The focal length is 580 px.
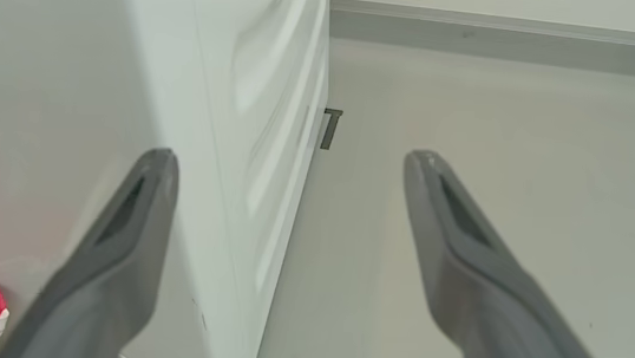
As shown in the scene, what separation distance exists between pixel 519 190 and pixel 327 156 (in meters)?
0.224

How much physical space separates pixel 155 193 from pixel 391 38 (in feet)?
2.817

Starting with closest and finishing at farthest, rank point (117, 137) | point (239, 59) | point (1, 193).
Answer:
point (117, 137) < point (1, 193) < point (239, 59)

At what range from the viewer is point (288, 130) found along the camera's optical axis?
0.520 metres

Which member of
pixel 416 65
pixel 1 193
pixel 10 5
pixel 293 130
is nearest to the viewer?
pixel 10 5

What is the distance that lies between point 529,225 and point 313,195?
9.23 inches

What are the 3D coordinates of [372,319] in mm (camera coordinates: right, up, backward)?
(50, -130, -553)

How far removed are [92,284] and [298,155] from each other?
1.689ft

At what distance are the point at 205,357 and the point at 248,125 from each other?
0.155m

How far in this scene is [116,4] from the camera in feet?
0.671

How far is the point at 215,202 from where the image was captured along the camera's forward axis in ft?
1.092

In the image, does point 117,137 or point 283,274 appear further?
point 283,274

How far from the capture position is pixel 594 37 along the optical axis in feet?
2.585

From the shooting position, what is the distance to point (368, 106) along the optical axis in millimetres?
788

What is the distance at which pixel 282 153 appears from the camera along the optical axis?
507mm

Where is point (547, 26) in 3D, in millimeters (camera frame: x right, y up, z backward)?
(304, 205, -790)

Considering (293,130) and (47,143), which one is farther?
(293,130)

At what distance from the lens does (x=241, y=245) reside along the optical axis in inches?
15.77

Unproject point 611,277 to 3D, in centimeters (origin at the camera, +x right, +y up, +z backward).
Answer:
(28.9, -9.6, -59.7)

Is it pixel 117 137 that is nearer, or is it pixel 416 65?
pixel 117 137

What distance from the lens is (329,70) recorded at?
84.2 cm

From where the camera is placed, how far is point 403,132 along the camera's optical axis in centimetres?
75.5

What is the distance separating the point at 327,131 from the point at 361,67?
15.9 centimetres
